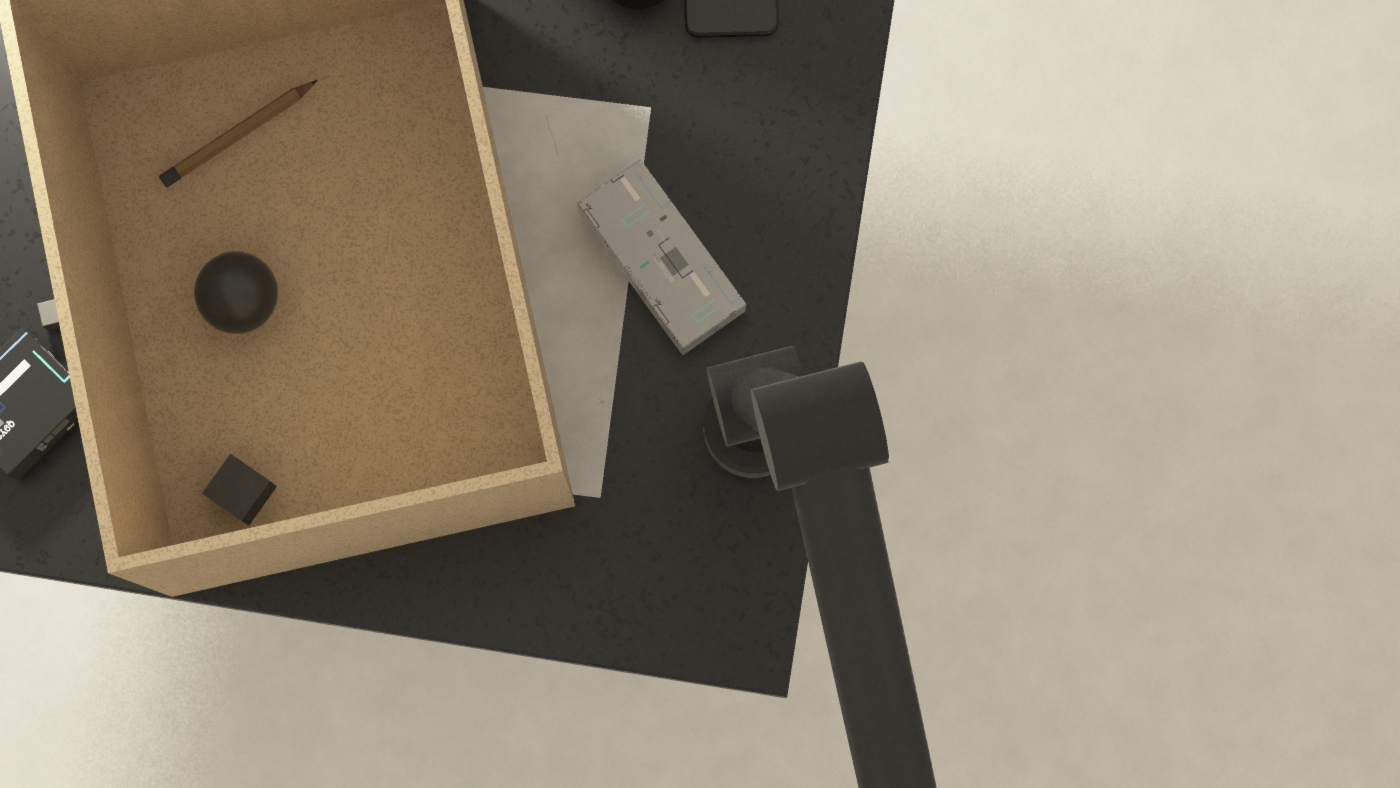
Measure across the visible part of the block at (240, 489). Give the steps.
Physical size ~ 4.0 cm
Opposite edges: (216, 473), (262, 505)
Size in pixels = sqrt((262 - 216)**2 + (505 - 473)**2) = 56 px
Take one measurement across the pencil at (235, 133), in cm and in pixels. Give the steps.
Physical size ~ 13.6 cm
Opposite edges: (162, 182), (316, 80)
Size in pixels = sqrt((316 - 162)**2 + (182 - 80)**2) = 185 px
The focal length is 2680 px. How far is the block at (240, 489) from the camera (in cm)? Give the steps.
Distance = focal length * physical size / size in pixels = 2680 * 4.0 / 56 = 191.4 cm
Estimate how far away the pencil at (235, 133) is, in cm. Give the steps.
Distance = focal length * physical size / size in pixels = 2680 * 13.6 / 185 = 197.0 cm
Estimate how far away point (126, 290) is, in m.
1.97
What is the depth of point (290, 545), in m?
1.80
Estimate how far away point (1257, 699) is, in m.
2.71
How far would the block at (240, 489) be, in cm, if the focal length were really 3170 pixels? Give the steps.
Distance = focal length * physical size / size in pixels = 3170 * 4.0 / 56 = 226.4 cm
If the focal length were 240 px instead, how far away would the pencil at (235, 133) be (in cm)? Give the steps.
Distance = focal length * physical size / size in pixels = 240 * 13.6 / 185 = 17.6 cm
